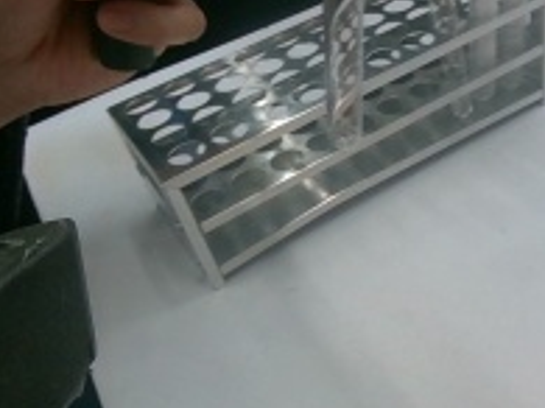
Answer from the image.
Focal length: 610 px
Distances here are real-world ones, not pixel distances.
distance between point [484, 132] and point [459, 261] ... 11.3 cm
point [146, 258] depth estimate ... 36.7 cm
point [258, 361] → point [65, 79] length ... 15.4 cm
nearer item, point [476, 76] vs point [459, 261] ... point [459, 261]
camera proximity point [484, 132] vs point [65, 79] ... point [65, 79]
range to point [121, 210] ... 41.3 cm
